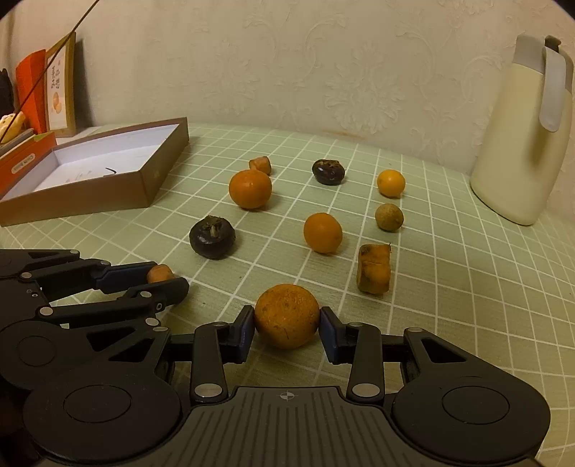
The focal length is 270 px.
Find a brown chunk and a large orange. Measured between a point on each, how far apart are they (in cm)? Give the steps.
Brown chunk: pixel (374, 271), depth ≈ 17.8 cm
Large orange: pixel (250, 187), depth ≈ 25.2 cm
Difference across the image ≈ 12.1 cm
Depth difference = 25.2 − 17.8 = 7.4 cm
Distance = √(difference across the image² + depth difference²) = √(12.1² + 7.4²) = 14.2 cm
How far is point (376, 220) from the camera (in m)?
0.254
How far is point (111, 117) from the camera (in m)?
0.594
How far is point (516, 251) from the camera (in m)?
0.239
